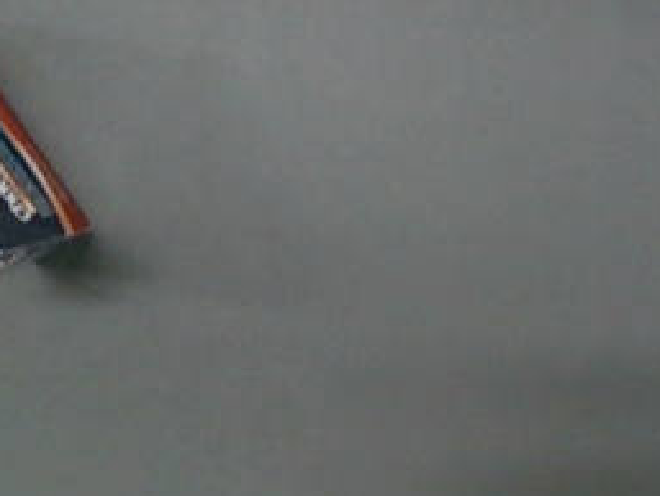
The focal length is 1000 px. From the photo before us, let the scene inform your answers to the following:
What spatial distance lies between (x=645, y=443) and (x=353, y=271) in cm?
20.7

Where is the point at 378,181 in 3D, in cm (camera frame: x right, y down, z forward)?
(3.0, -4.0, 59.2)

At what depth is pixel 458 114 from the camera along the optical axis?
579mm

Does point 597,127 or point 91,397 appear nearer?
point 597,127

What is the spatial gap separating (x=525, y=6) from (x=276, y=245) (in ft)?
0.67

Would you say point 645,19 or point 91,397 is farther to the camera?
point 91,397

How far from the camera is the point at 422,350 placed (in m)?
0.60

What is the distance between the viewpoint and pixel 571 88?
22.36 inches

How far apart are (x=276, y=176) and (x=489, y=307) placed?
149 mm

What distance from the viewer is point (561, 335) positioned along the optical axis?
1.933 feet

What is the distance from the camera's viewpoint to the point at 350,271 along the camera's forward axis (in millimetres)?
601

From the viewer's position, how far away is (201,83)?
59.8cm

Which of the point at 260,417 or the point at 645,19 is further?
the point at 260,417

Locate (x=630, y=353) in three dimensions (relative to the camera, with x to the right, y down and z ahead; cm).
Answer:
(18.1, 6.4, 58.5)

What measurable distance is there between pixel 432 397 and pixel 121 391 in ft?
0.62

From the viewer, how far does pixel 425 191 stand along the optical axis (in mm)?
588

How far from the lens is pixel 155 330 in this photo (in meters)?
0.62

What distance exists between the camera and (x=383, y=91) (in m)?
0.58

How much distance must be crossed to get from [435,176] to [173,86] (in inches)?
6.39

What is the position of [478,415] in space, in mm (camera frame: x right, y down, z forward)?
(92, 102, 602)

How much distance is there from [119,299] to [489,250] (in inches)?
8.83
